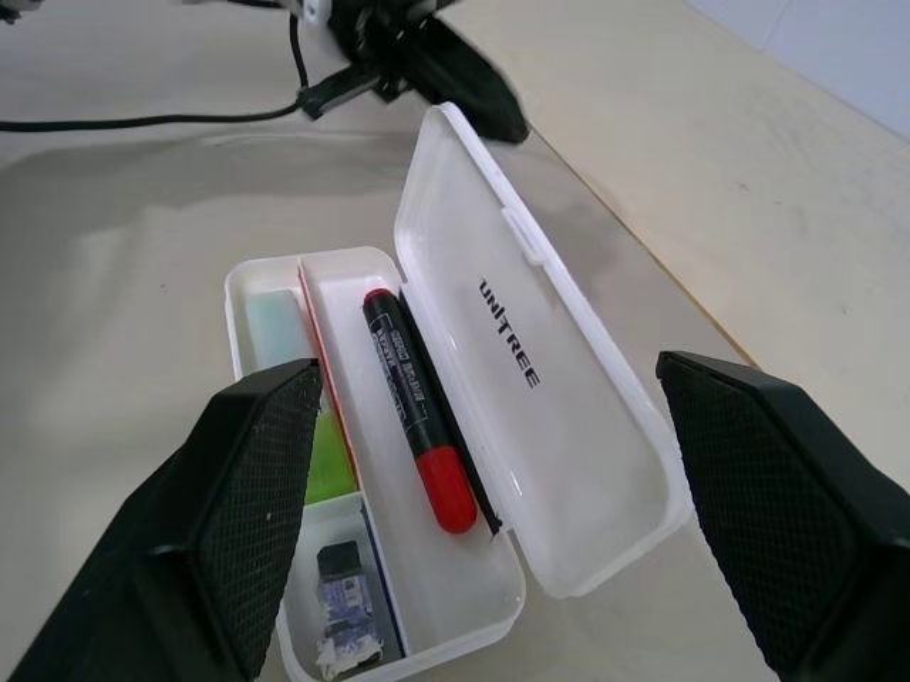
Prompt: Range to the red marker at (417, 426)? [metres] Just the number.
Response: 0.225

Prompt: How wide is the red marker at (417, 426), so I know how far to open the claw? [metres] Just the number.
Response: 0.017

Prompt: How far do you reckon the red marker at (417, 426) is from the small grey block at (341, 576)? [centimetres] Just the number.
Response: 6.3

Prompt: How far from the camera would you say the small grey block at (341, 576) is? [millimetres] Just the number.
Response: 185

